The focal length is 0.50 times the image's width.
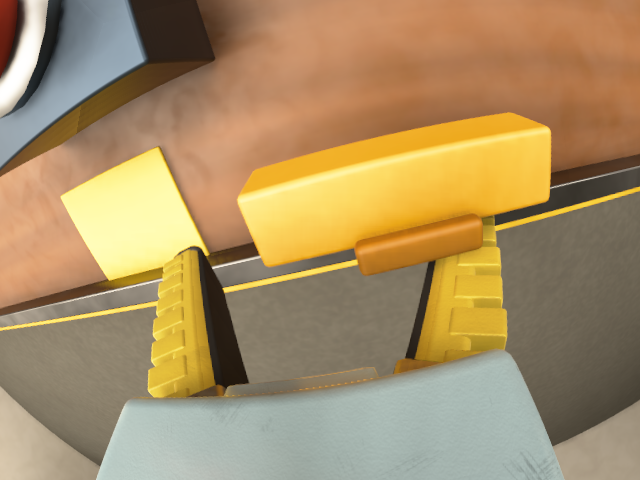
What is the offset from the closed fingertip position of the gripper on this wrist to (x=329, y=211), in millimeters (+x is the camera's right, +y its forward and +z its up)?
(1, -58, 8)

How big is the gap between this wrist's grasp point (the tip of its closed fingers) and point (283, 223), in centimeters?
5.7

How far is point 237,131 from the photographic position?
0.179m

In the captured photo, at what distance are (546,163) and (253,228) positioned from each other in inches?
3.35

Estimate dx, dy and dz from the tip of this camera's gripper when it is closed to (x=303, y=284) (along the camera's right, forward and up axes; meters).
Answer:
(-0.070, 1.180, -0.184)

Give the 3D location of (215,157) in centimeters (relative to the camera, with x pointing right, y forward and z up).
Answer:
(-6.5, 18.8, 5.1)

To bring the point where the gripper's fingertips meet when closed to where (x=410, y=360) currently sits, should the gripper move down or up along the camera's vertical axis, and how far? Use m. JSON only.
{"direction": "down", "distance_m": 0.023}

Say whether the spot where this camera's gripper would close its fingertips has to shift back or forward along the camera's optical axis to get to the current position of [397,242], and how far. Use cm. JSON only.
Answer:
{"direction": "back", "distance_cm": 6.0}

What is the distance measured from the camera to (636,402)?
258.7cm

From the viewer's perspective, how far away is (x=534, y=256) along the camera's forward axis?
124.6 centimetres

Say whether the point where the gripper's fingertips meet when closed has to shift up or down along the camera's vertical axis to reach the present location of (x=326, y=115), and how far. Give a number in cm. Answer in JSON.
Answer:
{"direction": "up", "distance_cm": 7.2}

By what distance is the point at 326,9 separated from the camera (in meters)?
0.143

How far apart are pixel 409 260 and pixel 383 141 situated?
0.035m

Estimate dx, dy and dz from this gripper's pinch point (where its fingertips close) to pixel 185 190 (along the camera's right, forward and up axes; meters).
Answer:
(-0.091, 0.058, 0.034)

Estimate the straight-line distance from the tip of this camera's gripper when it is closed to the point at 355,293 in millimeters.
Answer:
1234

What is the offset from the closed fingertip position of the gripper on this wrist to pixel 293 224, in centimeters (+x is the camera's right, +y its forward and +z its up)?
(-0.8, -5.6, 0.5)

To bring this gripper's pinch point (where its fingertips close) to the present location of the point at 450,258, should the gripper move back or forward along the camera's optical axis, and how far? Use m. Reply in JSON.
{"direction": "back", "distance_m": 0.056}

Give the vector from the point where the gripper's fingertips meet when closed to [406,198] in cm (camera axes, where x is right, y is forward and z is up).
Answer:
(2.1, -6.0, 1.2)

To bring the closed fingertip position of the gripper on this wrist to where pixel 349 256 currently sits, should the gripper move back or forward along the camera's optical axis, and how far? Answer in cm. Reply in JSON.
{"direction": "forward", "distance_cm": 6.0}
